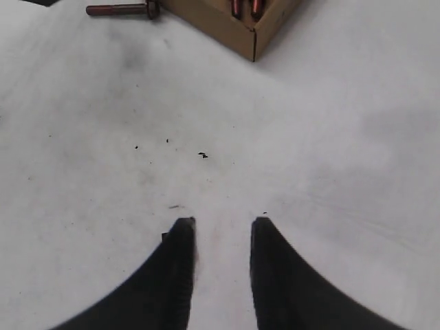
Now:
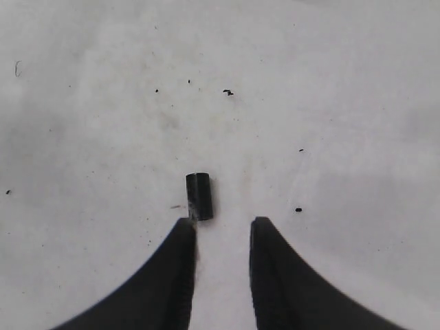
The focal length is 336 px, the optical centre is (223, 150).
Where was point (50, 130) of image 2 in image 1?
[29, 180]
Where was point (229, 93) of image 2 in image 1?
[204, 156]
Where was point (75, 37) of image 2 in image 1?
[57, 88]
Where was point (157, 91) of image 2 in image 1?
[136, 147]
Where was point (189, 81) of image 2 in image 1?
[167, 140]
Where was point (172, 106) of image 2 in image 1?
[151, 163]
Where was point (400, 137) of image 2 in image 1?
[346, 204]
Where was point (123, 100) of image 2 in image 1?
[104, 154]
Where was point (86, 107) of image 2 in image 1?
[66, 159]
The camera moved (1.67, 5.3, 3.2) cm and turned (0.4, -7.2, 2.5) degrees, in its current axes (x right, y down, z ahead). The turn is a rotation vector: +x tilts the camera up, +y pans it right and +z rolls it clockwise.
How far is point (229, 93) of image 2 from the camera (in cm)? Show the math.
Match in image 1: (204, 156)
Lens distortion: small
With the camera's turn undone = (204, 156) rotated by (-0.4, 7.2, -2.5) degrees = (247, 158)
Shift in y = 158 - 93 = 65 px
Pixels from centre = 158 - 150 = 8 px
Depth = (focal length × move down - pixels from centre × move ahead) / shift = (336 × 5.3 - 8 × 3.2) / 65 = (1780.8 - 25.6) / 65 = 1755.2 / 65 = 27.0 cm
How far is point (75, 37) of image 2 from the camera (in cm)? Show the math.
Match in image 1: (57, 88)
Lens distortion: small
With the camera's turn undone = (57, 88) rotated by (-0.4, 7.2, -2.5) degrees = (105, 100)
Shift in y = 100 - 37 = 63 px
Pixels from centre = 100 - 150 = -50 px
Depth = (focal length × move down - pixels from centre × move ahead) / shift = (336 × 5.3 - (-50) × 3.2) / 63 = (1780.8 - (-160)) / 63 = 1940.8 / 63 = 30.8 cm
